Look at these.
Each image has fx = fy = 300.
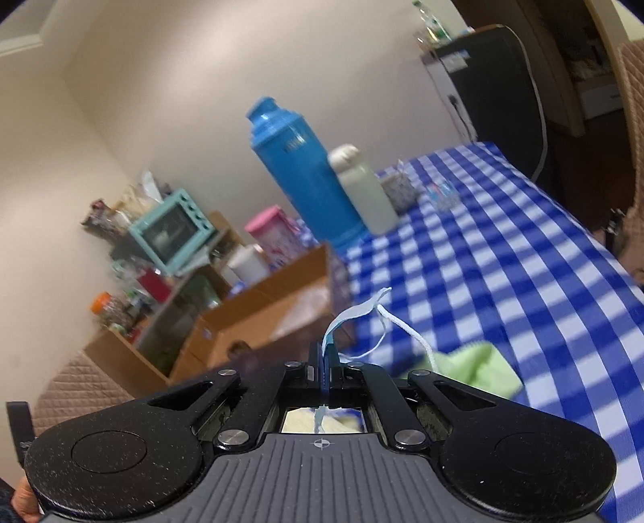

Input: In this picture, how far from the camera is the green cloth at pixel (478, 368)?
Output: The depth is 0.253 meters.
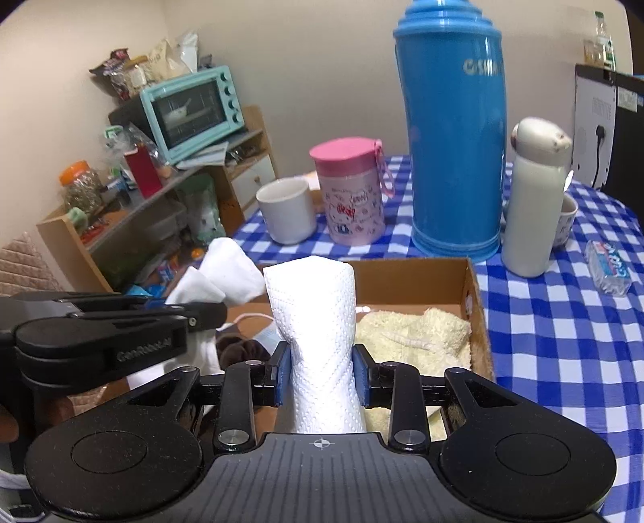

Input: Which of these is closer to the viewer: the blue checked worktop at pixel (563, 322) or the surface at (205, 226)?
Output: The blue checked worktop at pixel (563, 322) is in front.
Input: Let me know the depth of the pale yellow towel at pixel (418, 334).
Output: It's 0.231 meters away.
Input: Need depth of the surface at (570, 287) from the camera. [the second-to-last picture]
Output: 0.250 meters or so.
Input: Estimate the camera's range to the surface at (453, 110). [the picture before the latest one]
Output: Estimated at 0.943 meters.
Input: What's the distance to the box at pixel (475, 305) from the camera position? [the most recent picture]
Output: It's roughly 0.233 meters from the lens.
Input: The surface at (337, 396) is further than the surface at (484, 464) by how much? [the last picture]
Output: Looks like 0.074 meters.
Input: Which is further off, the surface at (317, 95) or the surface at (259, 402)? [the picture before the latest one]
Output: It's the surface at (317, 95).
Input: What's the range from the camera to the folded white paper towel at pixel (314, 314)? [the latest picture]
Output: Depth: 0.131 meters.
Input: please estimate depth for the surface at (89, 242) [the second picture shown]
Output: Around 0.596 meters.
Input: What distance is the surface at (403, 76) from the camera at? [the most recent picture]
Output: 0.274 meters or so.
